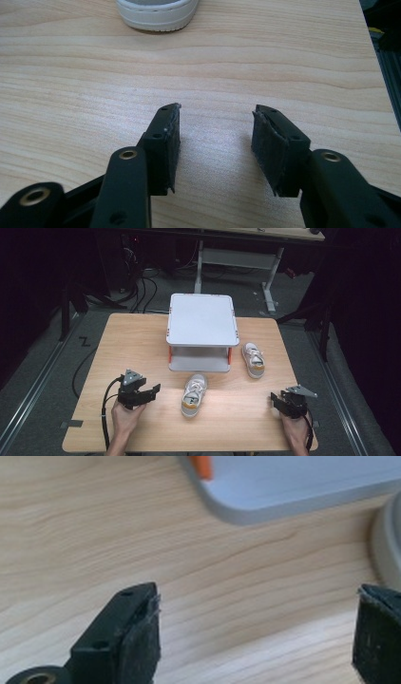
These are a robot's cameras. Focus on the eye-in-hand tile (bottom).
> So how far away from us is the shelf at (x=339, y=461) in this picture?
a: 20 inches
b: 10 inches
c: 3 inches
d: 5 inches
b
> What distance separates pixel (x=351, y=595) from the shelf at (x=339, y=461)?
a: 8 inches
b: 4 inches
b
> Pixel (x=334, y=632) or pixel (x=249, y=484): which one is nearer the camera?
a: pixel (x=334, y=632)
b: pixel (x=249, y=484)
a
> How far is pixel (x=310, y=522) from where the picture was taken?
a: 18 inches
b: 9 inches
b
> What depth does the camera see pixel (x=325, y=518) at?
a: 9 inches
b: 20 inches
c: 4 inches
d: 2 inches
a
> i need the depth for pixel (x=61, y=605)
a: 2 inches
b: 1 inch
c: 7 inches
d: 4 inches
c
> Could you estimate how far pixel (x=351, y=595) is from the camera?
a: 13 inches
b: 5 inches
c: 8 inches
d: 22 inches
c
